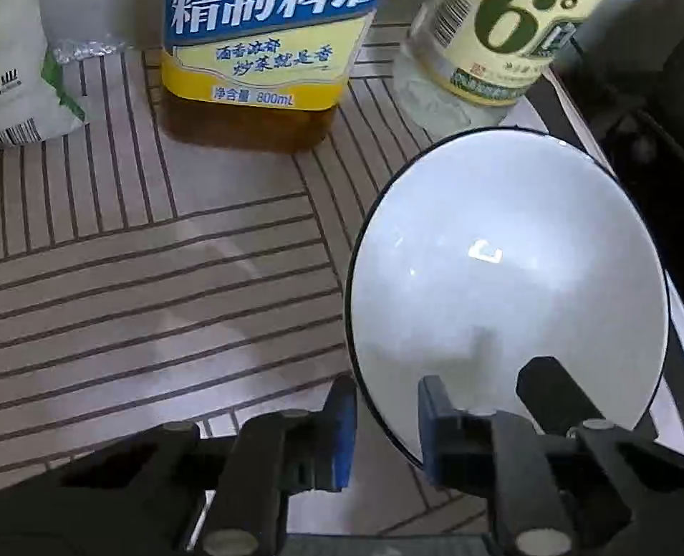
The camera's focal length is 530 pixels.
> If I'm looking through this camera, how far away is the surface at x=372, y=255 in cm? A rough figure will do.
Looks like 16 cm.
> If I'm looking through this camera, how far away is the surface at x=563, y=102 in cm? A rough figure will do.
Looks like 31 cm.
> If I'm looking through this camera, how far away is the surface at x=20, y=312 in cm? A rough figure will do.
Looks like 18 cm.
> If I'm looking through this camera, how far away is the surface at x=107, y=105 in cm? A rough figure will do.
Looks like 22 cm.
> If I'm looking through this camera, how far away is the surface at x=98, y=82 in cm? A rough figure will do.
Looks like 22 cm.
> If I'm looking through this camera, how far away is the surface at x=145, y=497 in cm? A rough figure will do.
Looks like 7 cm.
